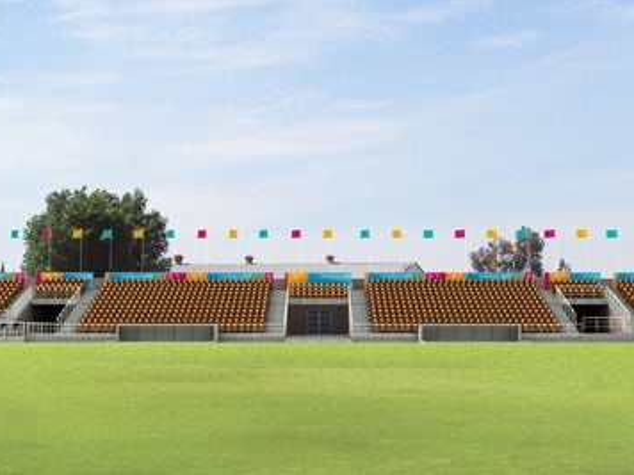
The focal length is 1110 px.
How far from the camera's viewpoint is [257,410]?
14518mm

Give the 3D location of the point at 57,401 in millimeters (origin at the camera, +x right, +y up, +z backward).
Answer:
(-3704, -2343, -15872)

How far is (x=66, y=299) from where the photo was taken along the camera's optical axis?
71.0 m

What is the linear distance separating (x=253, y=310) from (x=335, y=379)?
149 ft

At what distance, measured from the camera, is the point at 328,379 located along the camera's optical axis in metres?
21.1

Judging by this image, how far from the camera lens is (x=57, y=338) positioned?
2225 inches

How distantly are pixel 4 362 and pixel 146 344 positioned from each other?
19.3 meters

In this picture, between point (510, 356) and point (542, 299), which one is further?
point (542, 299)

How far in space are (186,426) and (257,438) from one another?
4.66 ft

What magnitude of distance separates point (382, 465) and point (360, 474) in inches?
22.2

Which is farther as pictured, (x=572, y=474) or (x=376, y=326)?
(x=376, y=326)

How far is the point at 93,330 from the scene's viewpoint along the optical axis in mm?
61921

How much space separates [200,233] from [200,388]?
6173 cm

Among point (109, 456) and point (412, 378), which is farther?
point (412, 378)

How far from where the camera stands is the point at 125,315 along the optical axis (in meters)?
66.1

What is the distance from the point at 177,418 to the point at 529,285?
60579 mm

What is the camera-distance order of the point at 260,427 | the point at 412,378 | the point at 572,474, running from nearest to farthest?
the point at 572,474, the point at 260,427, the point at 412,378

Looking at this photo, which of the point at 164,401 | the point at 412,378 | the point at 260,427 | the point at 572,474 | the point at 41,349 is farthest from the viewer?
the point at 41,349

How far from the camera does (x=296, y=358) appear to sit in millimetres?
31519

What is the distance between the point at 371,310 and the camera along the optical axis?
220 feet

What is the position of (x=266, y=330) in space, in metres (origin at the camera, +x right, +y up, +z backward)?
(-2.82, -5.15, -61.69)

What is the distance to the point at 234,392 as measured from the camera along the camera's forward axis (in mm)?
17816

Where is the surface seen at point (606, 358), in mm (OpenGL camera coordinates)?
(8120, -3398, -31137)
